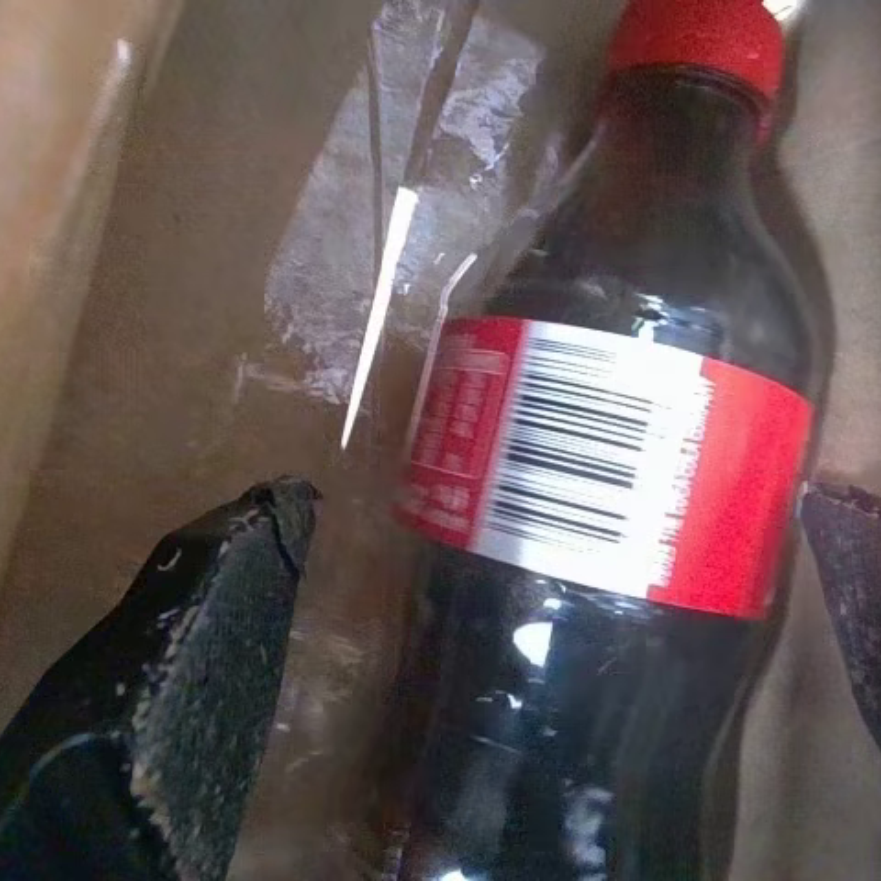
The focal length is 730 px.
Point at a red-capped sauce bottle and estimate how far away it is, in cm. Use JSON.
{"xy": [612, 441], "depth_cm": 8.8}
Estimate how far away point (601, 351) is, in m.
0.089
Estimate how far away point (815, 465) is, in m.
0.114
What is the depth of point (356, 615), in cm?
12.4
